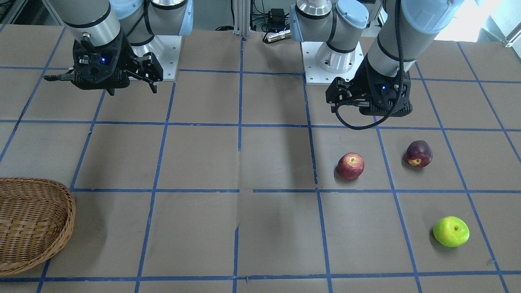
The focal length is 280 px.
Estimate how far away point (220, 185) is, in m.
0.86
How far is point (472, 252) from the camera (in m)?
0.80
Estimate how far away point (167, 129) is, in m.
0.95
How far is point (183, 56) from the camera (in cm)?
111.3
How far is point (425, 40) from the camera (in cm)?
40.2
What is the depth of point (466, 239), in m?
0.75
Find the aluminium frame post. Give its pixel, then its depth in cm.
(241, 8), 108.8 cm
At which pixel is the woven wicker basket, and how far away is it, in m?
(37, 216), 0.771 m
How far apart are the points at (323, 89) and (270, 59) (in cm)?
24.6
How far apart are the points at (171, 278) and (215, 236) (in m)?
0.15
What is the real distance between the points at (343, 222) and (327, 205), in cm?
6.3
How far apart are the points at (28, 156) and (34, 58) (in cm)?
44.9
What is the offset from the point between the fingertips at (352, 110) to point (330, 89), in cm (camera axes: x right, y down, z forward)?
-6.7, -3.3, -6.9
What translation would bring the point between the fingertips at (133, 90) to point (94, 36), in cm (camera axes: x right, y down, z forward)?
2.4, -4.5, -18.9
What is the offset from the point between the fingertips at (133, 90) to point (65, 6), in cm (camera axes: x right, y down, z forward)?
1.3, -6.7, -23.9
